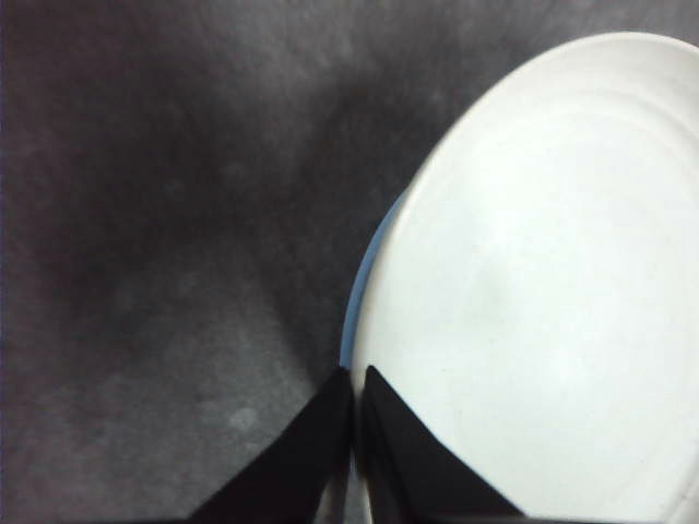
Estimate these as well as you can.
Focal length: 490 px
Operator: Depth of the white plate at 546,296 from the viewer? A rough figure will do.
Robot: Its depth is about 6 in.
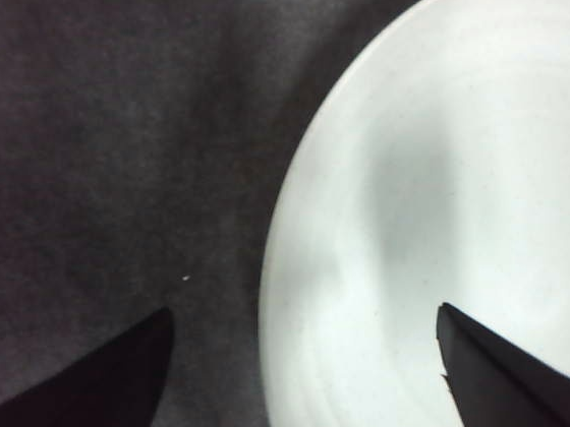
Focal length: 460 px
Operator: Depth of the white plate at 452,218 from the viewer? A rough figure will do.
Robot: Its depth is about 6 in.
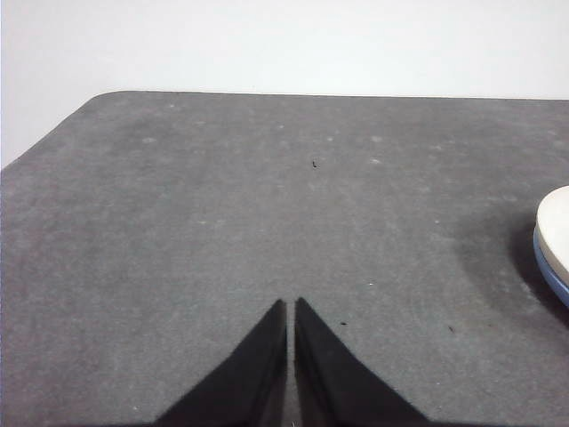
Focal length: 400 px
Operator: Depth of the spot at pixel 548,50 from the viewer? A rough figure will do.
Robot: Its depth is about 27 in.
